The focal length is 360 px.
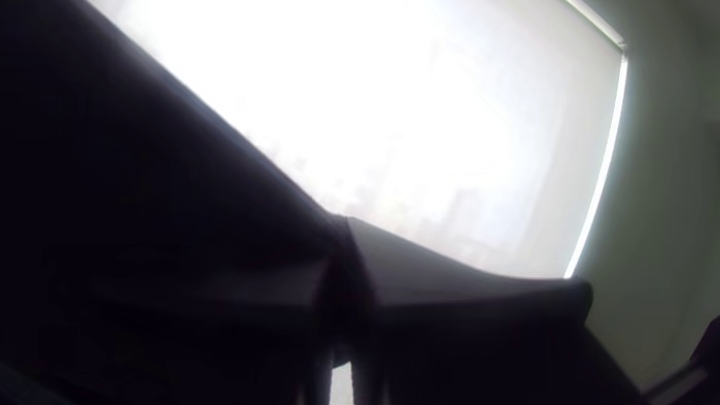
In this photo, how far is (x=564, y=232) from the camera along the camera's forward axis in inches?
29.05

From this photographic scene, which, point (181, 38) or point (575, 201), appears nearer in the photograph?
point (181, 38)

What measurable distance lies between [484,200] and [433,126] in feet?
0.608

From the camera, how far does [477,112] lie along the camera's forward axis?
0.646 m

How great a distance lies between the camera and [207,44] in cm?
54.6

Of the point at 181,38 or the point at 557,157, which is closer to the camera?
the point at 181,38

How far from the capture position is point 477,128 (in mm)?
652

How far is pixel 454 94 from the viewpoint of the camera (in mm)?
632

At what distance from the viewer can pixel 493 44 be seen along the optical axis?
62.9cm

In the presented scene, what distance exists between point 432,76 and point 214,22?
419mm

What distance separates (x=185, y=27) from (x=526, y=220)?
2.593 feet

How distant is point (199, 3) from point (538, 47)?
0.707 m

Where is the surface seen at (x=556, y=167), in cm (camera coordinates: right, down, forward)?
(44.0, -6.0, 70.4)

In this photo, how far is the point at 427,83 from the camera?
62.0 centimetres

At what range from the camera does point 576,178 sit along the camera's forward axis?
72.1 cm

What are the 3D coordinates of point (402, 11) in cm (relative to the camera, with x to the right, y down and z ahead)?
(8.3, -35.2, 58.9)

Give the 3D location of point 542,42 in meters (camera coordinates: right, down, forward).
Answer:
(0.409, -0.331, 0.647)

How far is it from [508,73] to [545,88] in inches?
4.13

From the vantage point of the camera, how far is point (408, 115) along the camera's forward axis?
625 mm

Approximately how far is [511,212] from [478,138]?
0.581 ft
